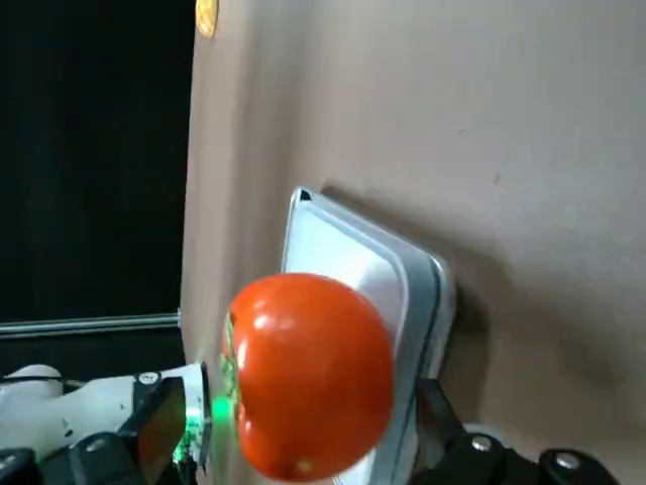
**Question:** Tell me: which way should the gripper move sideways to avoid the scale @ (x=333, y=241), left or right?
**Answer:** left

**Question:** Will moving the gripper forward by 40 millimetres undershoot the scale @ (x=333, y=241) at the fingertips?
**Answer:** yes

**Question:** With the tomato @ (x=310, y=346) as the reference, is the scale @ (x=333, y=241) down or up on screen?
**Answer:** up

